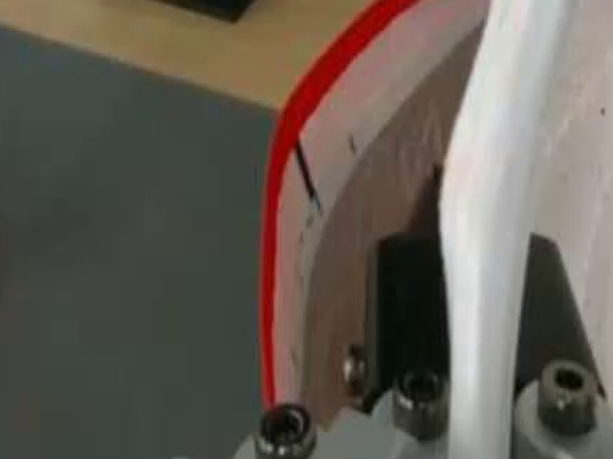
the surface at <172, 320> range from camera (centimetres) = 52.4
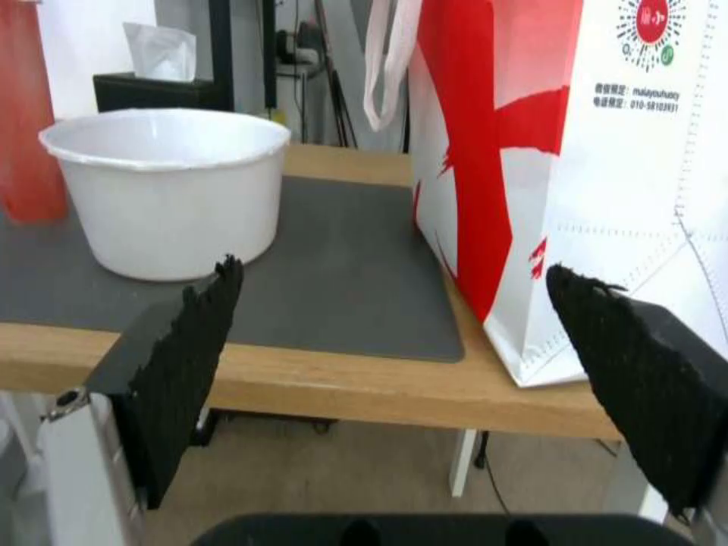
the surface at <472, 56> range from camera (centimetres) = 25.9
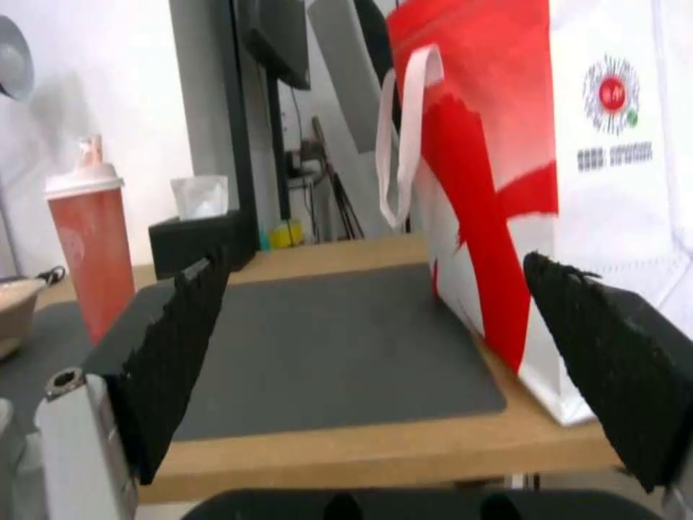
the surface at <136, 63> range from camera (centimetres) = 91.2
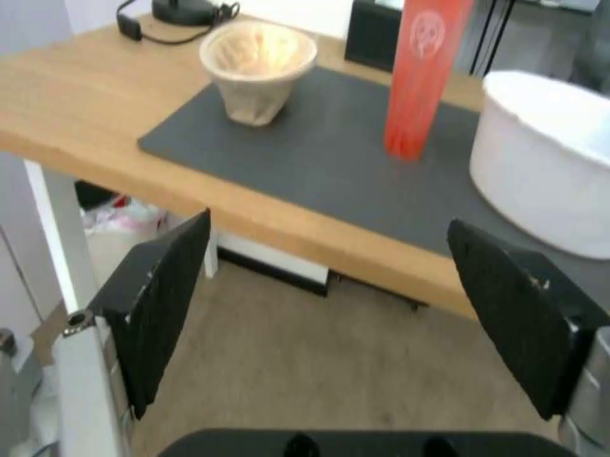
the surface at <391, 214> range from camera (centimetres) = 35.9
